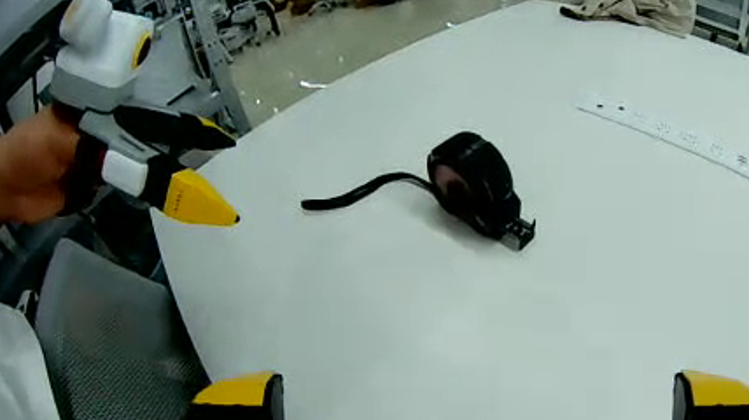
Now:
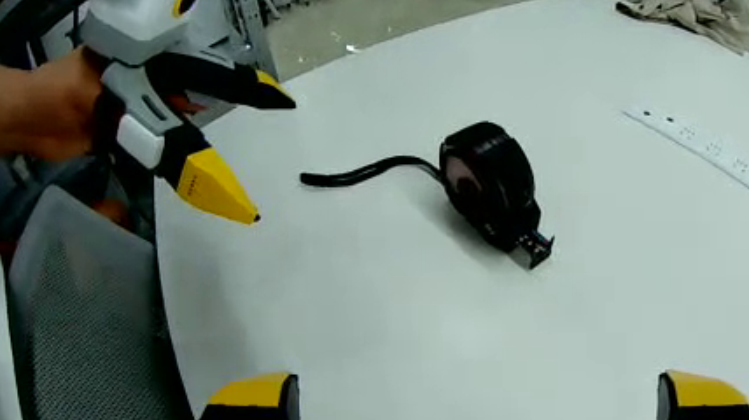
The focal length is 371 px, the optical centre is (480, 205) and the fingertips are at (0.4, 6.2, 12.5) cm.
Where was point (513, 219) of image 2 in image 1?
[498, 210]
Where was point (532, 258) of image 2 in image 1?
[520, 241]
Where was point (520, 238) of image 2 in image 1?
[506, 226]
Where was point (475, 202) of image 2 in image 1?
[463, 199]
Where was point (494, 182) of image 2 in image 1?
[479, 180]
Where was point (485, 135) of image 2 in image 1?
[465, 143]
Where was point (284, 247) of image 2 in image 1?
[296, 266]
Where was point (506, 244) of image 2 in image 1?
[495, 232]
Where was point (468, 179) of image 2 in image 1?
[456, 181]
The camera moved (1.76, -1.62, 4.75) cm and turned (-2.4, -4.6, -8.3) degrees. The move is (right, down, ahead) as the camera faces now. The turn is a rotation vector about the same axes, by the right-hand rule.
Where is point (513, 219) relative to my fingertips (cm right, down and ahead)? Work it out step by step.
Match in image 1: (498, 210)
Lens distortion: small
Corrected for the turn = (498, 210) rotated by (2.4, 4.6, 8.3) degrees = (528, 199)
Shift in y = 199 - 219 = -20 px
Pixels from centre = 199 - 205 = -6 px
Depth = (focal length * move down - pixels from centre * move ahead) / shift = (371 * (-1.62) - (-6) * 4.75) / (-20) = (-601.02 - (-28.5)) / (-20) = -572.52 / (-20) = 28.6 cm
Right of the camera = (x - centre x) * depth / focal length = (513 - 480) * 28.6 / 371 = 2.5 cm
Down from the camera = (y - centre y) * depth / focal length = (219 - 205) * 28.6 / 371 = 1.1 cm
Offset = (right, down, depth) - fingertips = (2.5, 1.1, 28.6) - (0.4, 6.2, 12.5) = (2.1, -5.1, 16.1) cm
Is that point where the fingertips would close? no
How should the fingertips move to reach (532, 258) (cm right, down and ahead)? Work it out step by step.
Match in image 1: (520, 241)
Lens distortion: small
Corrected for the turn = (520, 241) rotated by (2.4, 4.6, 8.3) degrees = (546, 233)
Shift in y = 233 - 258 = -25 px
Pixels from centre = 233 - 205 = 28 px
Depth = (focal length * move down - pixels from centre * move ahead) / shift = (371 * (-1.62) - 28 * 4.75) / (-25) = (-601.02 - 133) / (-25) = -734.02 / (-25) = 29.4 cm
Right of the camera = (x - centre x) * depth / focal length = (532 - 480) * 29.4 / 371 = 4.1 cm
Down from the camera = (y - centre y) * depth / focal length = (258 - 205) * 29.4 / 371 = 4.2 cm
Offset = (right, down, depth) - fingertips = (4.1, 4.2, 29.4) - (0.4, 6.2, 12.5) = (3.7, -2.0, 16.9) cm
Is that point where the fingertips would close? no
